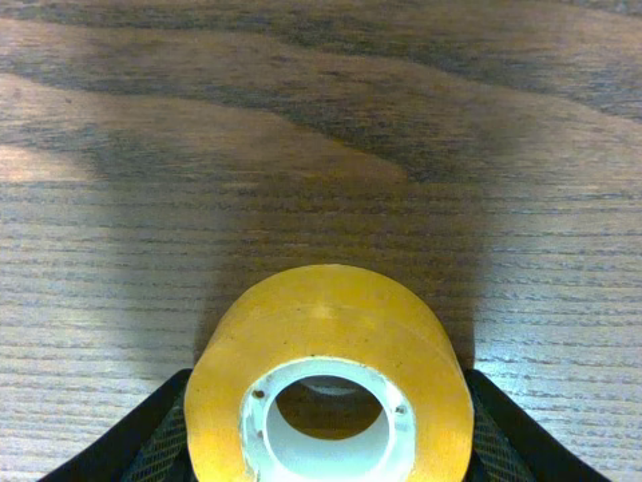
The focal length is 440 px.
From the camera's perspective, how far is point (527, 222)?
3.28 inches

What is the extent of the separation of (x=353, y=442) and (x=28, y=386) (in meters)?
0.078

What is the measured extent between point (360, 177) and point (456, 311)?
35mm

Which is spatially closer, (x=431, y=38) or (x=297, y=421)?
(x=431, y=38)

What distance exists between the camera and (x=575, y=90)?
0.075 m

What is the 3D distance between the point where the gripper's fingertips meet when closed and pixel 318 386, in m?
0.002

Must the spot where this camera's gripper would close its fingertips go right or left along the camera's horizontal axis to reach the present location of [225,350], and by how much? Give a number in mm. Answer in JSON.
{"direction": "left", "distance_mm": 17}

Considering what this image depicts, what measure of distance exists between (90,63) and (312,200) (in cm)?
4.7

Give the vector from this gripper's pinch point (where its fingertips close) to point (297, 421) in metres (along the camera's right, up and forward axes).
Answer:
(-0.005, -0.007, 0.003)

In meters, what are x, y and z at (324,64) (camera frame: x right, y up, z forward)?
(0.001, 0.031, 0.076)

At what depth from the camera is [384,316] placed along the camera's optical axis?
0.242 feet

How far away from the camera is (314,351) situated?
74 mm

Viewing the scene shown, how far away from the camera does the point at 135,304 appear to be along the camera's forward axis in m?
0.094

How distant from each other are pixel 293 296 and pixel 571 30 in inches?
2.58

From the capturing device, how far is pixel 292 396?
97mm

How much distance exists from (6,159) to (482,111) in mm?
91

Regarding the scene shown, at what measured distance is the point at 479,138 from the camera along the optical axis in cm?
7.8

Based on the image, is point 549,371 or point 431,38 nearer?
point 431,38

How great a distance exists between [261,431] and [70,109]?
7.0 cm

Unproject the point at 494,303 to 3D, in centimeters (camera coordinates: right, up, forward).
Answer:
(3.6, -1.3, 8.9)

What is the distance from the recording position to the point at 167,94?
0.259 feet

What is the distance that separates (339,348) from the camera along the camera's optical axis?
2.91 inches

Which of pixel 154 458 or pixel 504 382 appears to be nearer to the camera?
pixel 154 458

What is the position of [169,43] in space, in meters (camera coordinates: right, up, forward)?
(-0.027, 0.034, 0.076)
